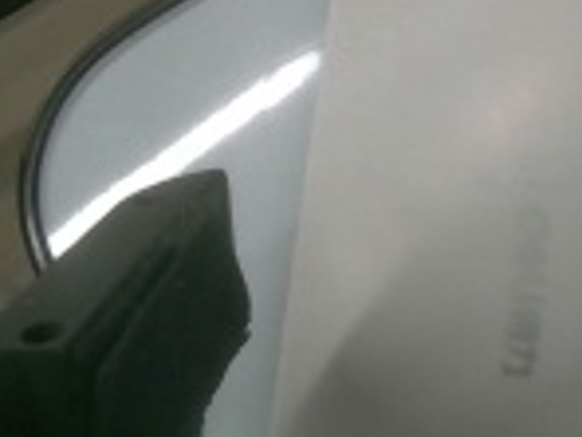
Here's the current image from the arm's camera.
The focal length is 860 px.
Please tell me the depth of pixel (x=53, y=57) as seen from the camera. Round it. Spell it out.
one hundred thirty-six centimetres
distance camera pixel (x=233, y=72)
Round it. Spell it out.
fourteen centimetres
I want to know how far pixel (x=198, y=120) is from the camera. Round it. Spell it out.
fourteen centimetres
How far into the scene is pixel (x=76, y=202), counting from the camera? Round it. Spell it out.
fourteen centimetres
